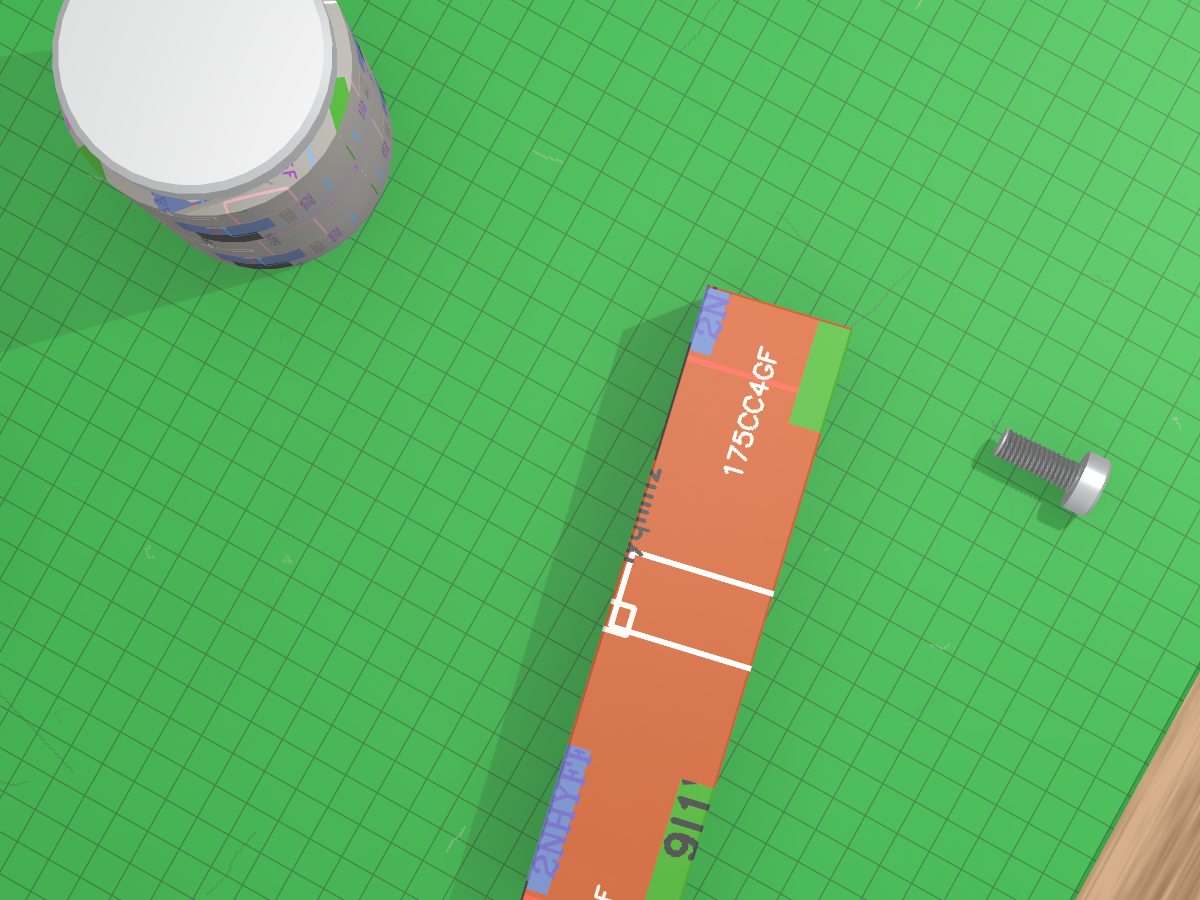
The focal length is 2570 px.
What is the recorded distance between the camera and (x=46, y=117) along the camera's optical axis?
31.75 inches

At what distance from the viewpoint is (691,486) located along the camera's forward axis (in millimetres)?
760

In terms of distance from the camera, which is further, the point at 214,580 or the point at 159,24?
the point at 214,580

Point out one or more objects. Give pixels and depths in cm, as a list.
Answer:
- bolt (1058, 470): 78.5 cm

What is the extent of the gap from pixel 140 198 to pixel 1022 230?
0.922 feet

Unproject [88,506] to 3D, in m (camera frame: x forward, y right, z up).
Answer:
(0.800, -0.159, -0.018)

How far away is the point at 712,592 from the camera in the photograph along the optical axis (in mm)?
759

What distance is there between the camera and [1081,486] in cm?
77.9

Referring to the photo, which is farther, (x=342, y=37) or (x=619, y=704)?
(x=619, y=704)

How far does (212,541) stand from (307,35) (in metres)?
0.20

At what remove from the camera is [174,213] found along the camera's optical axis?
2.232 feet

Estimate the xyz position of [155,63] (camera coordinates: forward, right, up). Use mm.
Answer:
(661, -114, 99)

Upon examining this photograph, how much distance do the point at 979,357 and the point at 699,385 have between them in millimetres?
97

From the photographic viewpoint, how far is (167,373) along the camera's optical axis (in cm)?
80.2

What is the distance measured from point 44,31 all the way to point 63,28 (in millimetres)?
152

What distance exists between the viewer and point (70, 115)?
661 millimetres

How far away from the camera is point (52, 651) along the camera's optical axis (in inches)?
31.43
